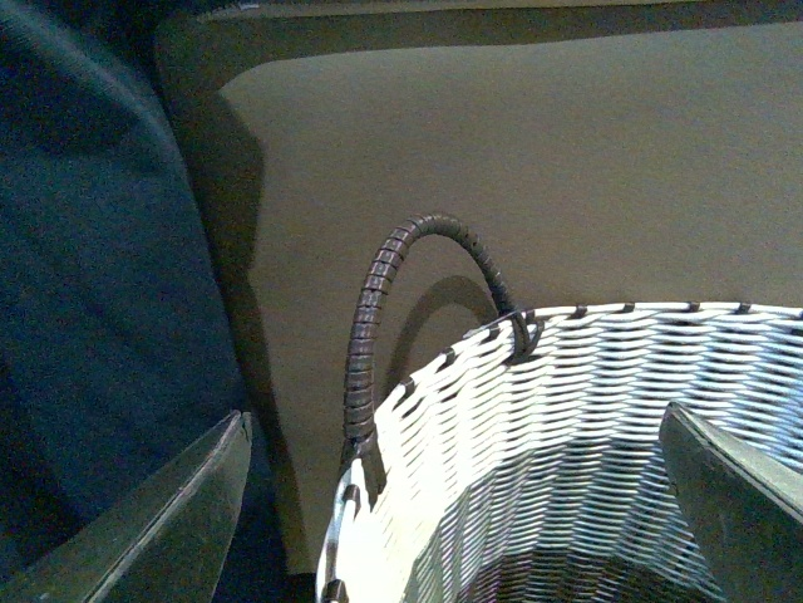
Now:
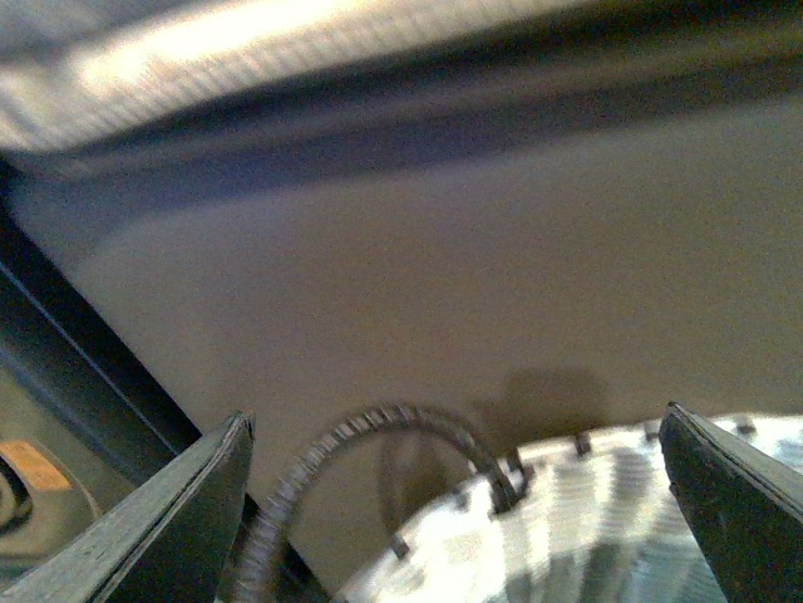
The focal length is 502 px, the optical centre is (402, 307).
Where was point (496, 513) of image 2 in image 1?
[510, 362]
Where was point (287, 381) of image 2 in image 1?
[342, 243]
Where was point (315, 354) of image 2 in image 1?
[377, 214]
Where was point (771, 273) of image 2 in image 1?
[718, 168]
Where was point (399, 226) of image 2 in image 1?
[482, 94]
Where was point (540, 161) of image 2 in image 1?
[590, 54]
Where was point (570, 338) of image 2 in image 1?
[581, 214]
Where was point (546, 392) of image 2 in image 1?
[554, 269]
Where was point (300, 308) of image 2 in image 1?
[381, 162]
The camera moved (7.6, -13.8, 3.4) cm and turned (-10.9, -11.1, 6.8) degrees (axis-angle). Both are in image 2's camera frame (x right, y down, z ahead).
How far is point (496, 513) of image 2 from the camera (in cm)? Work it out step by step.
Match in image 1: (510, 362)
Lens distortion: small
Without the rotation = (510, 362) rotated by (10.9, 11.1, -6.8) degrees = (618, 246)
Disparity in y = 246 - 513 = -267 px
Pixels from centre = 246 - 307 = -61 px
Depth = (focal length × move down - pixels from centre × move ahead) / disparity = (502 × (-13.8) - (-61) × 3.4) / (-267) = (-6927.6 - (-207.4)) / (-267) = -6720.2 / (-267) = 25.2 cm
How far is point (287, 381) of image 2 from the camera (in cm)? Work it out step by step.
Match in image 1: (342, 243)
Lens distortion: small
Without the rotation = (342, 243) rotated by (10.9, 11.1, -6.8) degrees = (426, 145)
Disparity in y = 145 - 381 = -236 px
Pixels from centre = 145 - 307 = -162 px
Depth = (focal length × move down - pixels from centre × move ahead) / disparity = (502 × (-13.8) - (-162) × 3.4) / (-236) = (-6927.6 - (-550.8)) / (-236) = -6376.8 / (-236) = 27.0 cm
